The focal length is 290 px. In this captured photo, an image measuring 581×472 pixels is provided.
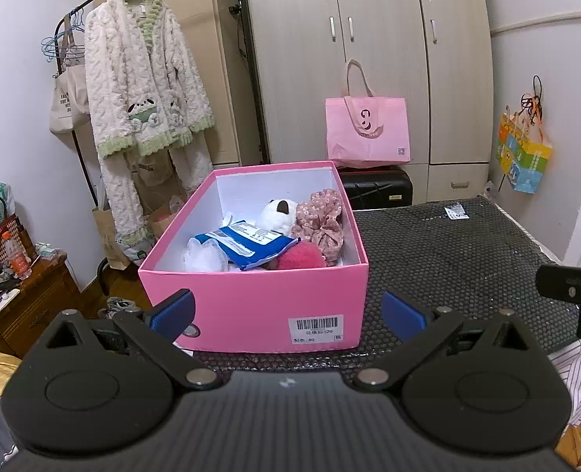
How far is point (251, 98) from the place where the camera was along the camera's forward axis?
133.9cm

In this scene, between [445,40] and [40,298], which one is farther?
[445,40]

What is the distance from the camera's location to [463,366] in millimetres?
58

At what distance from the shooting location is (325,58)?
0.978 metres

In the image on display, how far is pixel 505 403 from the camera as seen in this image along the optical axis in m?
0.042

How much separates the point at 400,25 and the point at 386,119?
1.374ft

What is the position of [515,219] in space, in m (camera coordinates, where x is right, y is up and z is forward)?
(0.953, 0.056, 0.965)

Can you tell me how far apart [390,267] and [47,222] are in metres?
1.425

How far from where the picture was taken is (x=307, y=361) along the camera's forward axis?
0.275 meters

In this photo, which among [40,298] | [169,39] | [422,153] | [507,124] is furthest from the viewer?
[422,153]

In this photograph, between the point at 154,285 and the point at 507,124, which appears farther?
the point at 507,124

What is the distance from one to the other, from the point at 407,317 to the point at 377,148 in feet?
3.301

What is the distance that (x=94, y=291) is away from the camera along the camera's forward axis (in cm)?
129.8

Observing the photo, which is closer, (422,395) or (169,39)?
(422,395)

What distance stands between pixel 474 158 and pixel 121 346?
1441 mm

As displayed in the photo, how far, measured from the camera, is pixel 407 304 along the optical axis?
0.362 feet

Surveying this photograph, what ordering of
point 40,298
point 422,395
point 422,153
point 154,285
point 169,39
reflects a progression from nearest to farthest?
point 422,395, point 154,285, point 40,298, point 169,39, point 422,153

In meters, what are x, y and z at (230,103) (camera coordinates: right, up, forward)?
(-0.267, 0.588, 1.194)

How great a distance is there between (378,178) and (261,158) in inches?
26.87

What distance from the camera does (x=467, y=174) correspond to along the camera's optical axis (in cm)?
117.4

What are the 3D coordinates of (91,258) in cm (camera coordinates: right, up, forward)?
(-105.4, -13.2, 129.2)

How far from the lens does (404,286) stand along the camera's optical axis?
1.150 ft

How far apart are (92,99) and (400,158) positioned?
108.2cm
